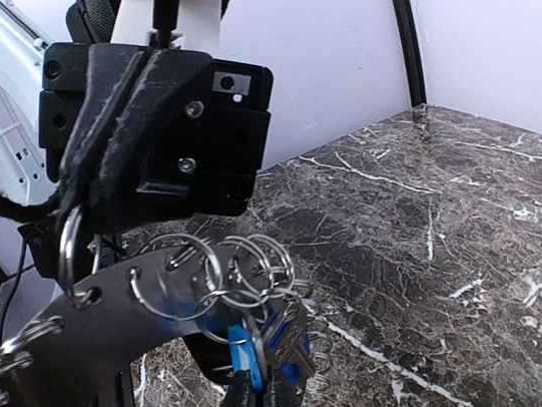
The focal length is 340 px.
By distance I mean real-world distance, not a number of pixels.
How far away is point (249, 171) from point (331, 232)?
0.28m

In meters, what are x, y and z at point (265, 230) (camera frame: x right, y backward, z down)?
(-0.007, -0.453, 0.035)

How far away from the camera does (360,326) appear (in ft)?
0.93

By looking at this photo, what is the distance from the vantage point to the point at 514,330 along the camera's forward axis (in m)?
0.22

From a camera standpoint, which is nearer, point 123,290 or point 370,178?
point 123,290

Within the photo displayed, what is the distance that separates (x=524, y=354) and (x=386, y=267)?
16.6cm

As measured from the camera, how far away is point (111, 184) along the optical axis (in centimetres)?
6.5

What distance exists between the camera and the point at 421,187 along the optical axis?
439mm

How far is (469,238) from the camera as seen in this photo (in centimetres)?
33.1

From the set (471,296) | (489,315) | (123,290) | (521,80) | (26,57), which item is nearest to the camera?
(123,290)

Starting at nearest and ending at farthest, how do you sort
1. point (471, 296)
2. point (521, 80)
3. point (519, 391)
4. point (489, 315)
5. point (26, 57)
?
1. point (519, 391)
2. point (26, 57)
3. point (489, 315)
4. point (471, 296)
5. point (521, 80)

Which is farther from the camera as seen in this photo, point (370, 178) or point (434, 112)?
point (434, 112)

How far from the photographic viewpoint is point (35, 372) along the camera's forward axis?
58 mm

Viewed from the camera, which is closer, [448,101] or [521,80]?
[521,80]

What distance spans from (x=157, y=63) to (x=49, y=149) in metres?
0.07

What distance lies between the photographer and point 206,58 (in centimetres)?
11.5

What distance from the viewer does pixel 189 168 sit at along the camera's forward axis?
13.0 centimetres

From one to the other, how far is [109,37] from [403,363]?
0.31 metres

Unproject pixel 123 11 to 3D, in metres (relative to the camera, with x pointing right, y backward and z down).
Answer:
(-0.066, -0.130, -0.088)

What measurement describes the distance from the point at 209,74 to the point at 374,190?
0.39 metres

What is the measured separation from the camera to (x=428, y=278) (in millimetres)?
306

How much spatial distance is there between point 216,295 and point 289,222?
1.225ft

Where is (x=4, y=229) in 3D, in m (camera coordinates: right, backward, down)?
(-0.500, -0.509, 0.046)
